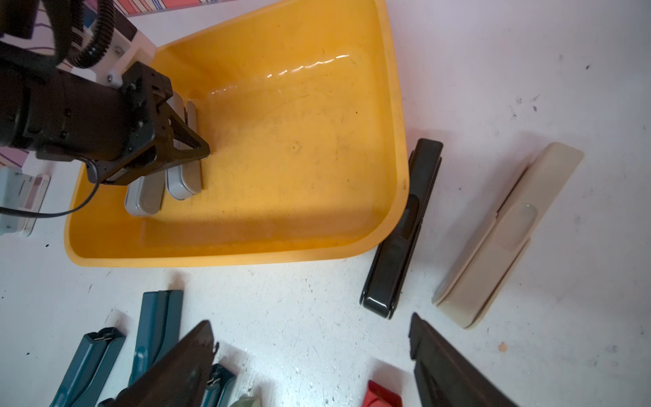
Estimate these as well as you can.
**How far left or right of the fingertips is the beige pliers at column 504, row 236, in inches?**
right: 5.3 inches

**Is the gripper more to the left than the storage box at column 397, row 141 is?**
yep

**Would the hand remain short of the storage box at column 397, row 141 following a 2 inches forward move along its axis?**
yep

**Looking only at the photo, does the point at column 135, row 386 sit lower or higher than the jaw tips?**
lower

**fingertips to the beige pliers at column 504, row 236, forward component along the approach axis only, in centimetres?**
7.7 centimetres

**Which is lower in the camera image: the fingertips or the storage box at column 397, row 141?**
the fingertips

